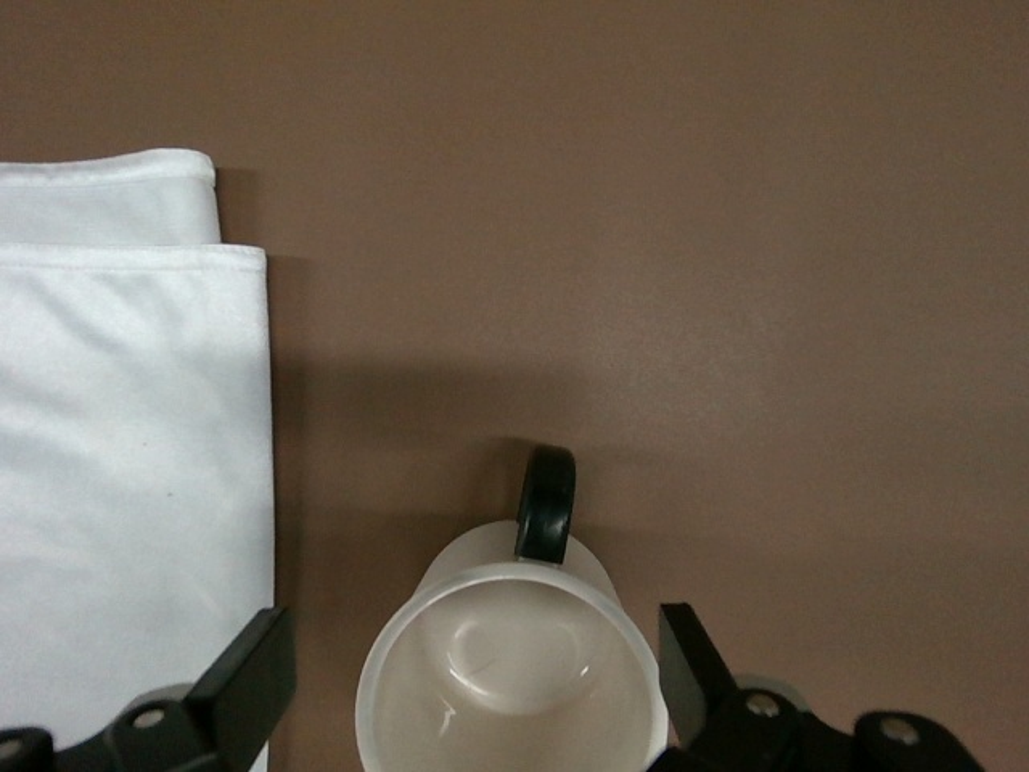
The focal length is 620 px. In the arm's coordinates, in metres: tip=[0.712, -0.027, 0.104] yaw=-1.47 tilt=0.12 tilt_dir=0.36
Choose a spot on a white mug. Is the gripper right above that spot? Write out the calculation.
White mug: at (512, 666)
Where the gripper would land: (486, 576)
Gap right in the image ~ 0.005 m
Gap up in the image ~ -0.061 m
Image right, in the arm's axes = (cos(yaw), sin(yaw)) = (cos(-1.47), sin(-1.47)) = (0.101, -0.995)
Image up, in the arm's axes = (-sin(yaw), cos(yaw)) = (0.995, 0.101)
Move = gap right * image right + gap up * image up = 0.005 * (0.101, -0.995) + (-0.061) * (0.995, 0.101) = (-0.060, -0.011) m
Goal = tip + move = (0.712, -0.027) + (-0.060, -0.011) = (0.652, -0.038) m
Length of the move = sqrt((-0.060)**2 + (-0.011)**2) = 0.061 m
Lined up (within 0.02 m)? 0.061 >= 0.02, so no
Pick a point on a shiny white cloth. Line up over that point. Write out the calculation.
Shiny white cloth: at (137, 529)
Where the gripper would land: (486, 576)
Gap right in the image ~ -0.160 m
Gap up in the image ~ -0.001 m
Image right, in the arm's axes = (cos(yaw), sin(yaw)) = (cos(-1.47), sin(-1.47)) = (0.101, -0.995)
Image up, in the arm's axes = (-sin(yaw), cos(yaw)) = (0.995, 0.101)
Move = gap right * image right + gap up * image up = -0.160 * (0.101, -0.995) + (-0.001) * (0.995, 0.101) = (-0.017, 0.159) m
Goal = tip + move = (0.712, -0.027) + (-0.017, 0.159) = (0.695, 0.132) m
Length of the move = sqrt((-0.017)**2 + 0.159**2) = 0.160 m
Lined up to begin with (within 0.02 m)? 0.160 >= 0.02, so no
